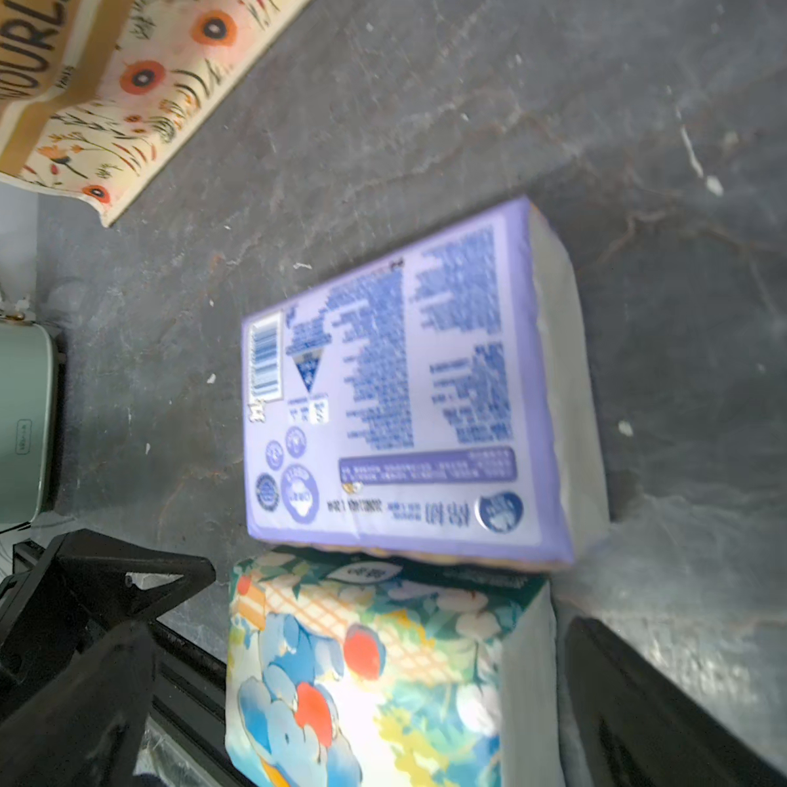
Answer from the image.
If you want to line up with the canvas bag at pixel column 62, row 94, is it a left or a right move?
left
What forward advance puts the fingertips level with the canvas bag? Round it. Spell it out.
eleven inches
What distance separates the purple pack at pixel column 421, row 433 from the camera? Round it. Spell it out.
five inches
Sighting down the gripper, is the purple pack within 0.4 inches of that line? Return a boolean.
false
